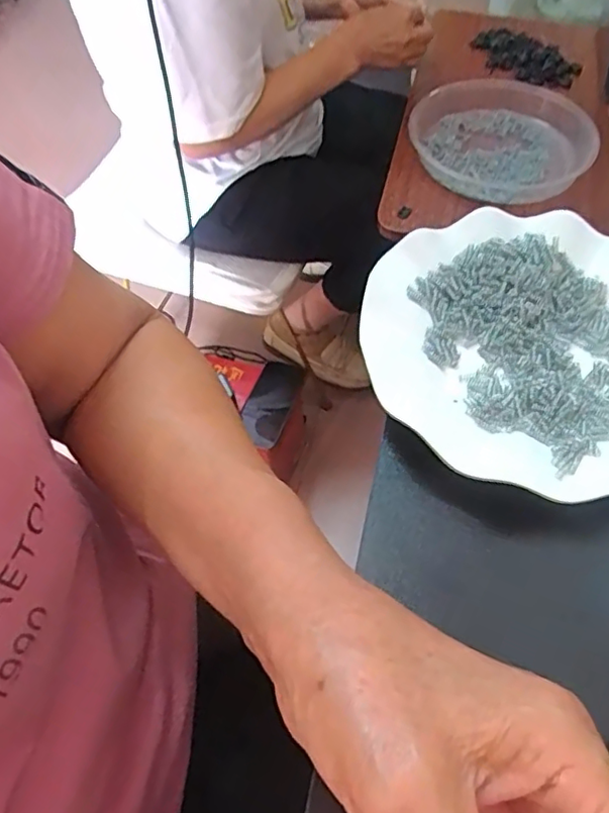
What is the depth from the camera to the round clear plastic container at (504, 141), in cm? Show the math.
Edge pixels: (409, 114), (590, 167)
Actual size across the view ≈ 24.6 cm
Apparent size = √((590 - 409)² + (167 - 114)²) = 189 px
Focal length ≈ 600 px
Distance from the camera = focal length × actual size / apparent size = 600 × 24.6 / 189 = 78.1 cm
